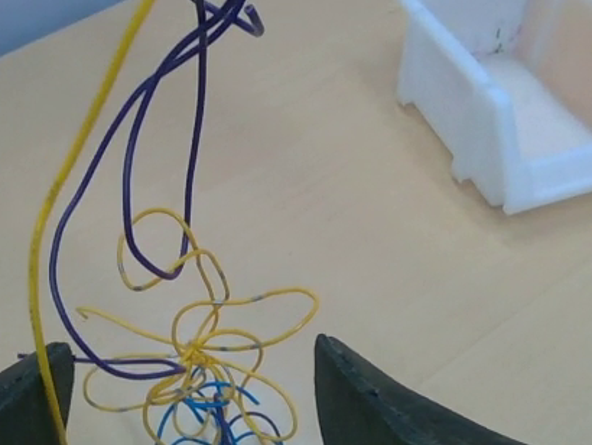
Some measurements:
Determine if the end effector, advanced 13 cm along its pointing direction, would still be short of the white rectangular plastic bin at column 534, row 72.
Answer: yes
need to line the fingers up with the white rectangular plastic bin at column 534, row 72, which way, left or right?
Answer: right
